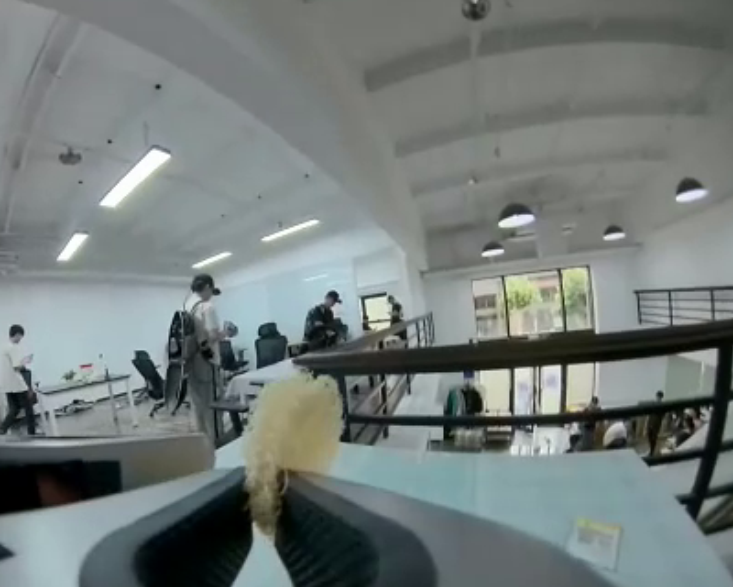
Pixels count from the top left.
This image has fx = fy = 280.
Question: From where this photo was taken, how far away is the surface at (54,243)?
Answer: 2.79 metres

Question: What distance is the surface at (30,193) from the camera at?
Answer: 1.79 metres

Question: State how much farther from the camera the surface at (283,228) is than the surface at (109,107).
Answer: 2.87 metres

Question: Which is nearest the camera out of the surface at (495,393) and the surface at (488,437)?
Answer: the surface at (488,437)

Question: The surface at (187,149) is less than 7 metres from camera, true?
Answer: yes

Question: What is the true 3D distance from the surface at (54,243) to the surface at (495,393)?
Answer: 9.47 metres

